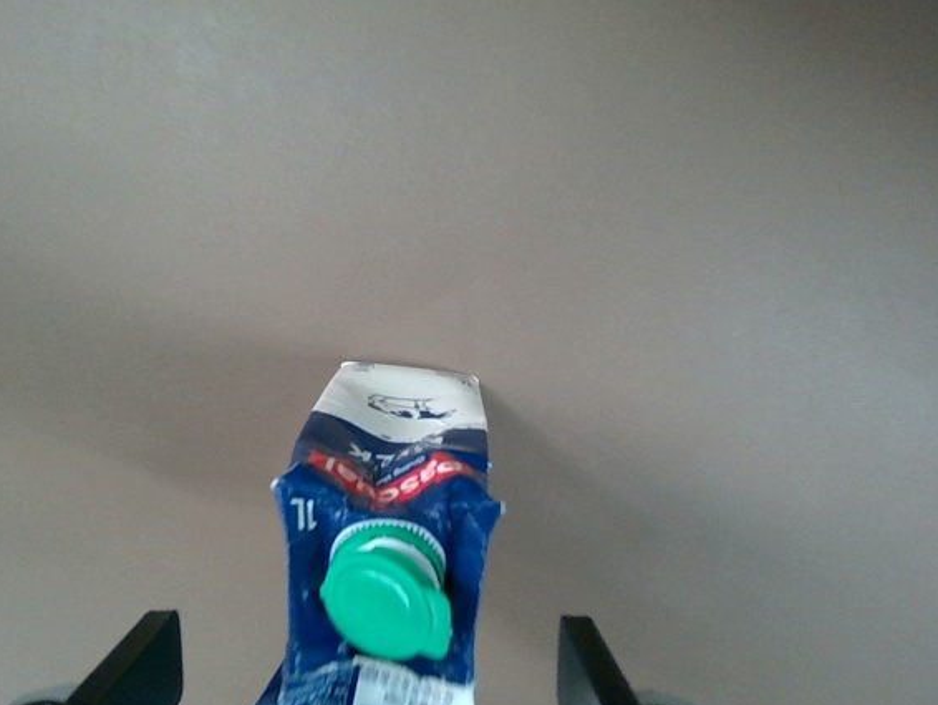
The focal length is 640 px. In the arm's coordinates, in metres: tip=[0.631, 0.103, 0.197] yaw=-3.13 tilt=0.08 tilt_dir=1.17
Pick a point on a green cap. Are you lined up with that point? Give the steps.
Green cap: at (386, 602)
Where the gripper would land: (377, 624)
Offset right in the picture ~ 0.002 m
Offset up in the picture ~ 0.007 m
Picture right, in the arm's axes = (cos(yaw), sin(yaw)) = (cos(-3.13), sin(-3.13)) = (-1.000, -0.012)
Picture up, in the arm's axes = (-sin(yaw), cos(yaw)) = (0.012, -1.000)
Move = offset right * picture right + offset up * picture up = 0.002 * (-1.000, -0.012) + 0.007 * (0.012, -1.000) = (-0.002, -0.007) m
Goal = tip + move = (0.631, 0.103) + (-0.002, -0.007) = (0.629, 0.096) m
Length of the move = sqrt((-0.002)**2 + (-0.007)**2) = 0.007 m
Lined up (within 0.02 m)? 0.007 < 0.02, so yes
